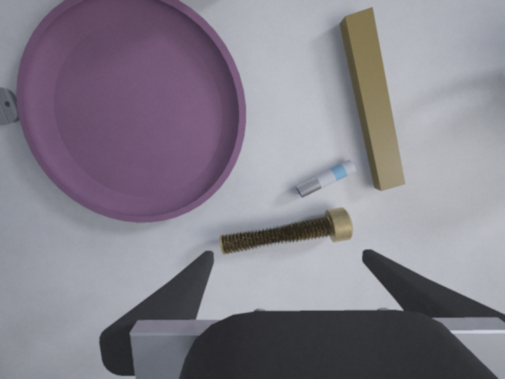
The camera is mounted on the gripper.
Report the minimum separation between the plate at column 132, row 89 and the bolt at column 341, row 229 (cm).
2.7
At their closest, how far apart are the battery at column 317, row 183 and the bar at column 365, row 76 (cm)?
1.3
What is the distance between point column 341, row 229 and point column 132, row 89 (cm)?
17.7
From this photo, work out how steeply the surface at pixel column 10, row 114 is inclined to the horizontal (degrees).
0
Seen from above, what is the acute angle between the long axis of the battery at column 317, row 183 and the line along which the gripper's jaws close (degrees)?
26
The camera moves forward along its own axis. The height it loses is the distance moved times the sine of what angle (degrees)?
78
